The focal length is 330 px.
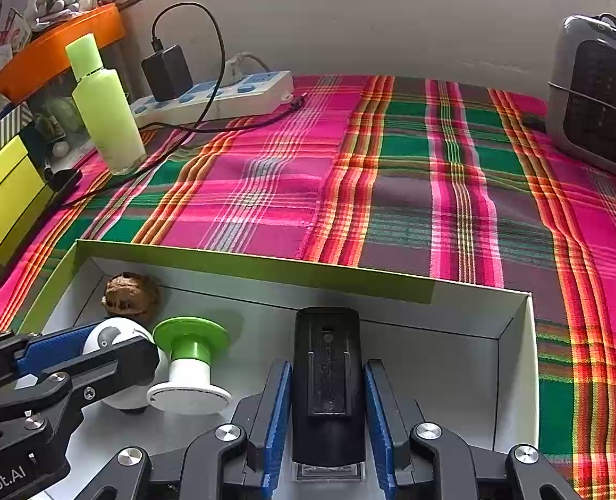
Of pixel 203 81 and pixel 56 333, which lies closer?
pixel 56 333

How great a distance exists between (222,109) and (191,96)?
5.9cm

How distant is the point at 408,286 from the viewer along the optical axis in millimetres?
115

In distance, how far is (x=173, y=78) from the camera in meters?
0.34

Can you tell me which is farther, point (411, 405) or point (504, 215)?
point (504, 215)

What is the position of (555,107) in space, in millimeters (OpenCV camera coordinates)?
(202, -128, 196)

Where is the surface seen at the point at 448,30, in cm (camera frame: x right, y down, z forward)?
(18.5, -31.0, 34.5)

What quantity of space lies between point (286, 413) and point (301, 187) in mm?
150

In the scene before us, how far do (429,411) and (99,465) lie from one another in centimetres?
15.3

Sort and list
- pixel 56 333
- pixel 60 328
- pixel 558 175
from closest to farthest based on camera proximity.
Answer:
1. pixel 56 333
2. pixel 60 328
3. pixel 558 175

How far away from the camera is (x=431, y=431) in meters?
0.07

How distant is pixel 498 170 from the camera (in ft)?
0.67

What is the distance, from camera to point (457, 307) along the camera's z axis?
0.11 metres

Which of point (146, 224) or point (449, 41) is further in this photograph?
point (449, 41)

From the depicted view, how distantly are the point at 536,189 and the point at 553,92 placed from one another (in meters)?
0.10

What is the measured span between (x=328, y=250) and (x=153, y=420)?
0.401 ft

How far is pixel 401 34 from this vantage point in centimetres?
37.3

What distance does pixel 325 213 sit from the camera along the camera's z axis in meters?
0.19

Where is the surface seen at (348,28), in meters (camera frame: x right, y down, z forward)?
(0.052, -0.320, 0.390)

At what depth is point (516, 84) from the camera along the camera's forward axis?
0.36m

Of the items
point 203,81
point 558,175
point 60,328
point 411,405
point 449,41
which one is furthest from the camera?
point 203,81

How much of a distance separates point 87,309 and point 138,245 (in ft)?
0.24

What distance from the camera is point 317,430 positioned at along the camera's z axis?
91mm
